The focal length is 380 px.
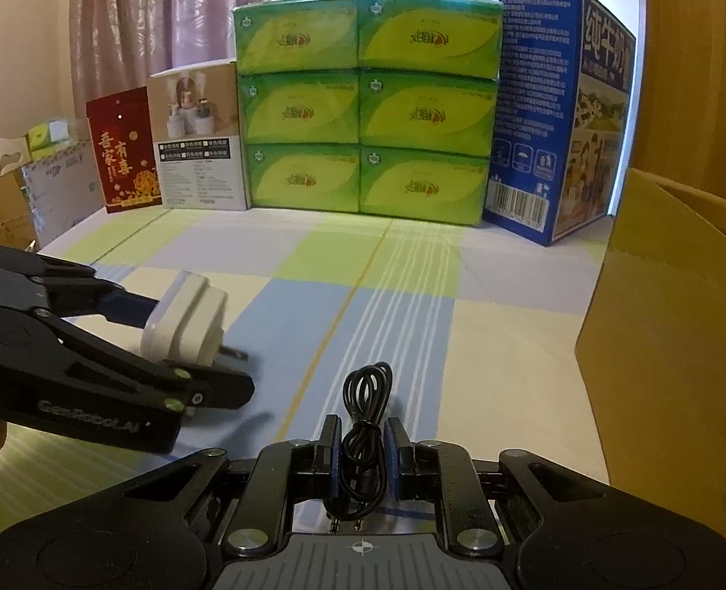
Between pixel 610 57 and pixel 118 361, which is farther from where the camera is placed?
pixel 610 57

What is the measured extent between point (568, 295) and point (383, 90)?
0.827 feet

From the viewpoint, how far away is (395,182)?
39.4 centimetres

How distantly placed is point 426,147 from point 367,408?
295 millimetres

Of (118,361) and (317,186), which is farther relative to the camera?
(317,186)

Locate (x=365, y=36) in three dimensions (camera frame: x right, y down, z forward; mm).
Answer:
(2, -246, 313)

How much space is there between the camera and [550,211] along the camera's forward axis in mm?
356

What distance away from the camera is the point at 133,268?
33.0 centimetres

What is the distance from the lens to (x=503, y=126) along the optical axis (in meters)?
0.36

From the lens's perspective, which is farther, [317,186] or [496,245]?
[317,186]

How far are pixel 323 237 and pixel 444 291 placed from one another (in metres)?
0.14

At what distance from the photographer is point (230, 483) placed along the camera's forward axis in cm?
7.7

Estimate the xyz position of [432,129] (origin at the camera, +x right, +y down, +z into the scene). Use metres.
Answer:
(0.067, -0.163, 0.355)

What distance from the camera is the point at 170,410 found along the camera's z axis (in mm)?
111

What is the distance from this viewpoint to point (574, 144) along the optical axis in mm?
323

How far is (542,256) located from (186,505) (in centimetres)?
37.0

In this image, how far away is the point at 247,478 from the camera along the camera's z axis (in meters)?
0.08

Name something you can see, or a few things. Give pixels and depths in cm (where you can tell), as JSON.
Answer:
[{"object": "brown cardboard box", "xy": [687, 368], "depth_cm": 10.6}, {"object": "blue carton", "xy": [556, 112], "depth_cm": 30.8}, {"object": "small coiled black cable", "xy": [366, 415]}]
